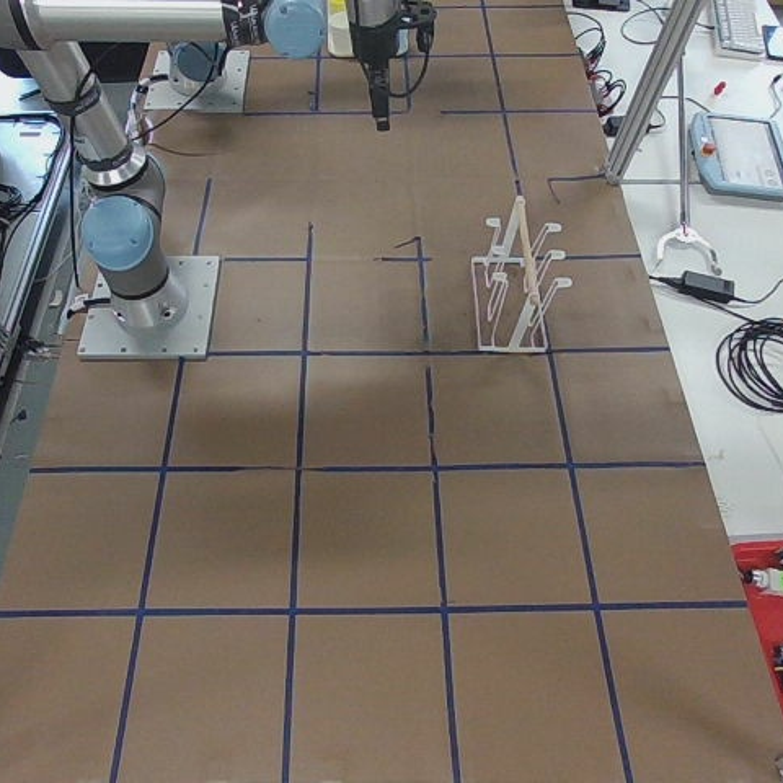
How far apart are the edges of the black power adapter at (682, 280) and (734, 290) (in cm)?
11.1
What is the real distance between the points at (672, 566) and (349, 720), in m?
0.57
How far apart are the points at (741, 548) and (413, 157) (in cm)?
107.4
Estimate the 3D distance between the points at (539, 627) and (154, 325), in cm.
88.2
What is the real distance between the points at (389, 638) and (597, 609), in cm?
33.3
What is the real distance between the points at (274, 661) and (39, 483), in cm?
52.1
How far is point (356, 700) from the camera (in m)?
0.88
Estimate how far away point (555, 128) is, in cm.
150.9
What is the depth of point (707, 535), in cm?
99.7
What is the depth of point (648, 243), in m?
1.41
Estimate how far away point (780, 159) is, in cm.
149.9
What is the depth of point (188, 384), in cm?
114.8
